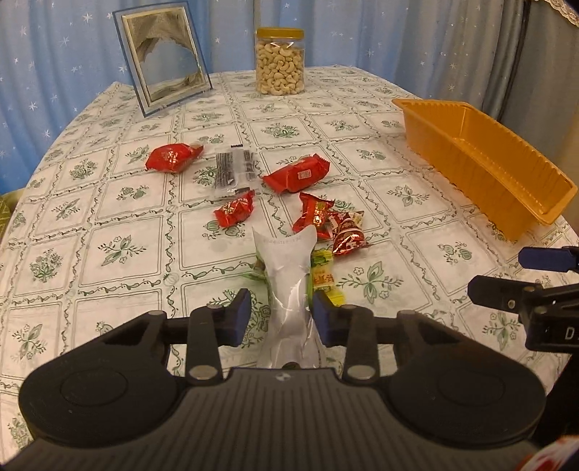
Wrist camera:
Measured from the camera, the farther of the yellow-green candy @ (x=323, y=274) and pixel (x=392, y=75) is pixel (x=392, y=75).
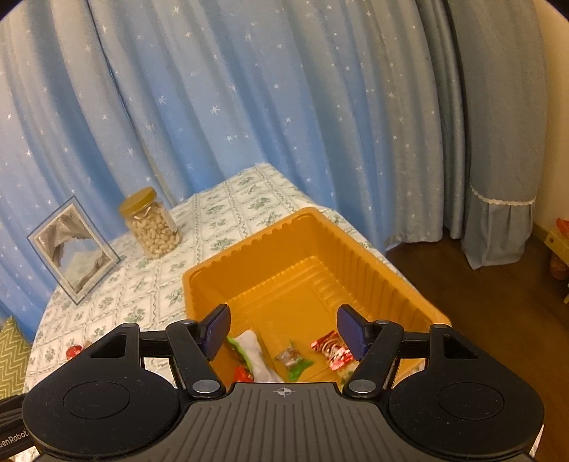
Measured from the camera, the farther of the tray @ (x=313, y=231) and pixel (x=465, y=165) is pixel (x=465, y=165).
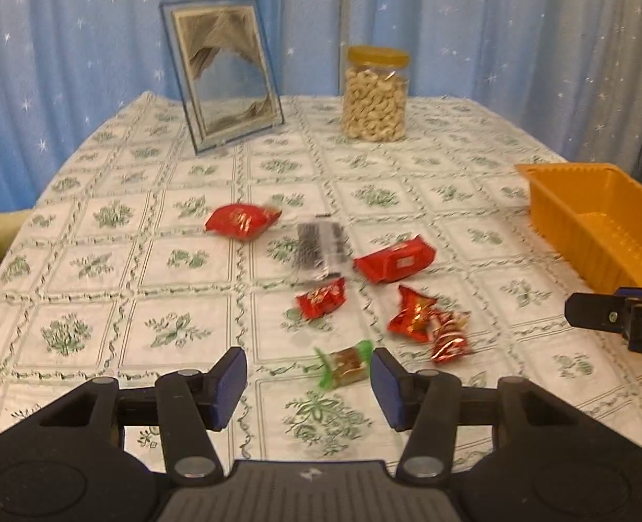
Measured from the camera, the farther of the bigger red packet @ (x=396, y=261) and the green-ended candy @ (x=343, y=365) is the bigger red packet.
